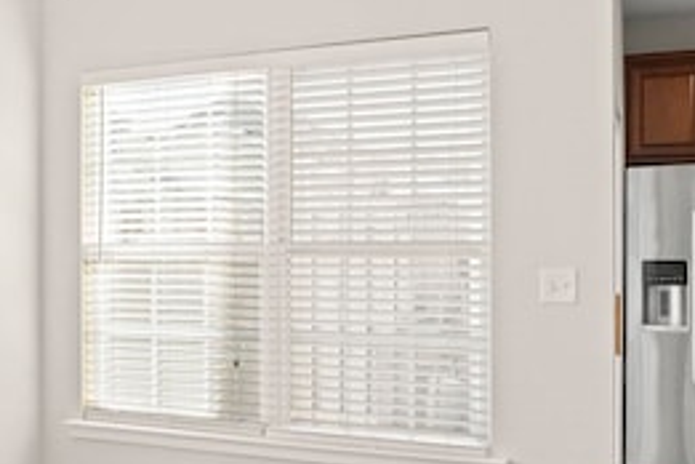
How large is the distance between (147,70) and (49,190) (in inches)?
29.6

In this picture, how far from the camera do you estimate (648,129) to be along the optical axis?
5494mm

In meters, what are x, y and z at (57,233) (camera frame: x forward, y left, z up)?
(3.97, 1.36, -0.01)

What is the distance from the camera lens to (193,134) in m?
3.75

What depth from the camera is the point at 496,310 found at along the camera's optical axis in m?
3.31

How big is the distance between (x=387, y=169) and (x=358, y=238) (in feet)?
0.98

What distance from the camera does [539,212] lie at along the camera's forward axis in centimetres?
327

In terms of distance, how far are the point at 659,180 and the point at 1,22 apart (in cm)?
357

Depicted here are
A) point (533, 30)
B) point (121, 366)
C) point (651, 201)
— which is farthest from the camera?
point (651, 201)

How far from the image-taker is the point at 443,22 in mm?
3383

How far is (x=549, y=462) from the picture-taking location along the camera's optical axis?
322 cm

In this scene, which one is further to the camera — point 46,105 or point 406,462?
point 46,105

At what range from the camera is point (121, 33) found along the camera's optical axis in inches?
153

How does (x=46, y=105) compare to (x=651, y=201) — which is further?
(x=651, y=201)

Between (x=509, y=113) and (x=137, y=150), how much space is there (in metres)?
1.63

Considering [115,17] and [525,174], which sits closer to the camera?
[525,174]

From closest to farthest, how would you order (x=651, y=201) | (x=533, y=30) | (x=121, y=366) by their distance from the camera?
(x=533, y=30), (x=121, y=366), (x=651, y=201)

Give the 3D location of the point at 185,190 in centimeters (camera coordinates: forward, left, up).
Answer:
(375, 71, 18)

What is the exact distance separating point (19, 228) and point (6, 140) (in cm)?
40

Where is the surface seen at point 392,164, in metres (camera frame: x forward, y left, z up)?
(3.45, -0.17, 0.27)

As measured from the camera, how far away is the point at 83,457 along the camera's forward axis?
153 inches

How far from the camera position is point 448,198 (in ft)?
11.1

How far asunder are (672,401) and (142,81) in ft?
11.0
